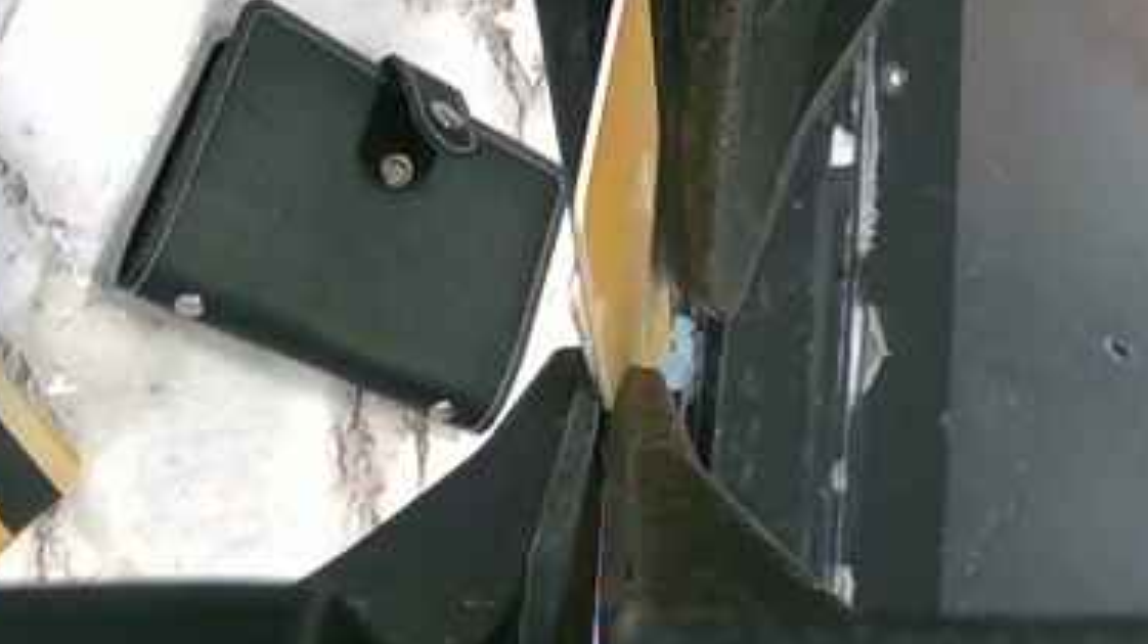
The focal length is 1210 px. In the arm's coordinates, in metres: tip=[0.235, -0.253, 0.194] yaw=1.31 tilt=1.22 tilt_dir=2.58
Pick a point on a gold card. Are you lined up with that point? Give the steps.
Gold card: at (624, 311)
Going straight down, the gripper lands at: (148, 462)
Error right in the picture ≈ -0.009 m, after correcting for the viewing angle (in raw pixels, the point is right of the landing spot)
Error up in the picture ≈ 0.007 m
Picture right, in the arm's axes = (cos(yaw), sin(yaw)) = (cos(1.31), sin(1.31)) = (0.258, 0.966)
Picture up, in the arm's axes = (-sin(yaw), cos(yaw)) = (-0.966, 0.258)
Move = error right × picture right + error up × picture up = -0.009 × (0.258, 0.966) + 0.007 × (-0.966, 0.258) = (-0.009, -0.007) m
Target = tip + move = (0.235, -0.253) + (-0.009, -0.007) = (0.226, -0.260) m
Distance to move = √((-0.009)² + (-0.007)²) = 0.011 m
Lined up (within 0.02 m)? 0.011 < 0.02, so yes
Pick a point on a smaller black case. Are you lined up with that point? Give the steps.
Smaller black case: at (339, 219)
Going straight down, the gripper lands at: (148, 462)
Error right in the picture ≈ 0.035 m
Error up in the picture ≈ 0.061 m
Picture right, in the arm's axes = (cos(yaw), sin(yaw)) = (cos(1.31), sin(1.31)) = (0.258, 0.966)
Picture up, in the arm's axes = (-sin(yaw), cos(yaw)) = (-0.966, 0.258)
Move = error right × picture right + error up × picture up = 0.035 × (0.258, 0.966) + 0.061 × (-0.966, 0.258) = (-0.050, 0.050) m
Target = tip + move = (0.235, -0.253) + (-0.050, 0.050) = (0.185, -0.203) m
Distance to move = √((-0.050)² + 0.050²) = 0.071 m
Lined up (within 0.02 m)? 0.071 ≥ 0.02, so no
